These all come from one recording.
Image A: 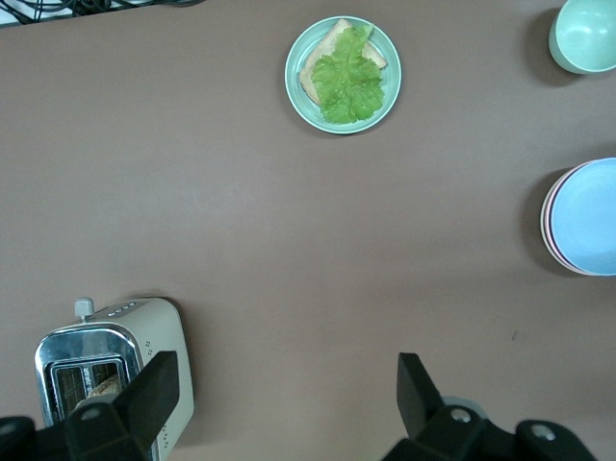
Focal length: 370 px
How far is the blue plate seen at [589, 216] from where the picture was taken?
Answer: ~65.2 centimeters
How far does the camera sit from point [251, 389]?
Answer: ~69.9 centimeters
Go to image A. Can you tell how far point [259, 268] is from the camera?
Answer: ~68.5 centimeters
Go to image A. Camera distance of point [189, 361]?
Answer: ~69.8 centimeters
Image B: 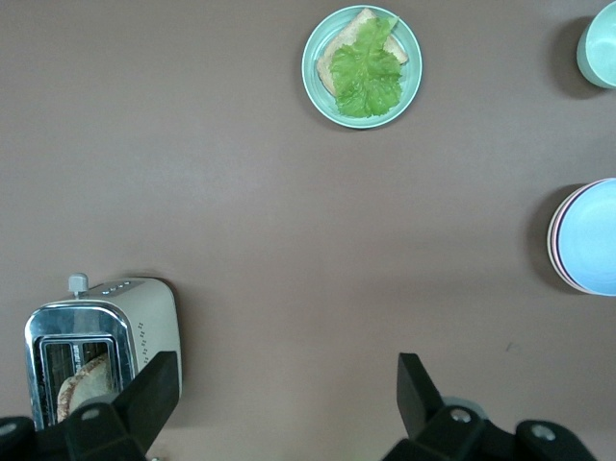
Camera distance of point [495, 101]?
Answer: ~64.3 centimeters
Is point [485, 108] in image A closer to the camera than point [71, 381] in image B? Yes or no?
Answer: No
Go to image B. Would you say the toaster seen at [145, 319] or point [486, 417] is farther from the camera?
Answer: Point [486, 417]
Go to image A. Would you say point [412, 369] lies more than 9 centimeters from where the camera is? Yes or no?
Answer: Yes
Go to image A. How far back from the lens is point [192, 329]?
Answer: ~69.5 centimeters
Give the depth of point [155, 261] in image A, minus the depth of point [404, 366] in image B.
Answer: 55.2 centimeters
